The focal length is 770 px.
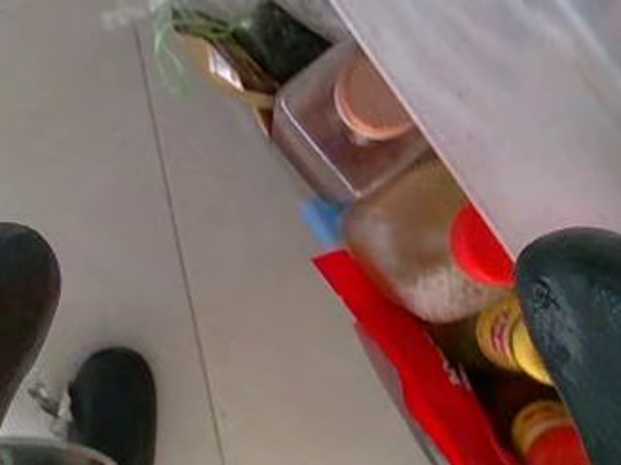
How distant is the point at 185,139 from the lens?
649 mm

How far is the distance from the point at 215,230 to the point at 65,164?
0.468ft

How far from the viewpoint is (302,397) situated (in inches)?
25.73

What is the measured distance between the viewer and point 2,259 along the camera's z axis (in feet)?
0.285

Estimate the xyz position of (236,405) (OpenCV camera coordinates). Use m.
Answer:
(-0.063, 0.145, 0.650)

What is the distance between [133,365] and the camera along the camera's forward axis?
636 mm

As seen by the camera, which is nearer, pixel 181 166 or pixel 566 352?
pixel 566 352

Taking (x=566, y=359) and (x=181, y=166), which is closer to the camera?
(x=566, y=359)

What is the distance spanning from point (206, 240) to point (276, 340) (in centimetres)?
10.4

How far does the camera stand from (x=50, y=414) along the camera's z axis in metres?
0.639

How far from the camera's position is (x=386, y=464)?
65.9cm

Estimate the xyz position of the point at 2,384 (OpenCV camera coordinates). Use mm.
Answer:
(-35, 18, 86)

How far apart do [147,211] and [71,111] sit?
0.111m

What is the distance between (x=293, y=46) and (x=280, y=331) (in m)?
0.312

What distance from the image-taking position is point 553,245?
98 millimetres

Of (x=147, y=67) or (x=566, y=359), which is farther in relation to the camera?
(x=147, y=67)

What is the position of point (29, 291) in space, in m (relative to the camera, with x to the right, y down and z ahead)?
(-0.035, 0.007, 0.093)

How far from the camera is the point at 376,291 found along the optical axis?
0.379 m

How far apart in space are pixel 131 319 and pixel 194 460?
129mm

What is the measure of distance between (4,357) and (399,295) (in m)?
0.291

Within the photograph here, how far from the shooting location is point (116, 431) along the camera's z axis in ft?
1.976
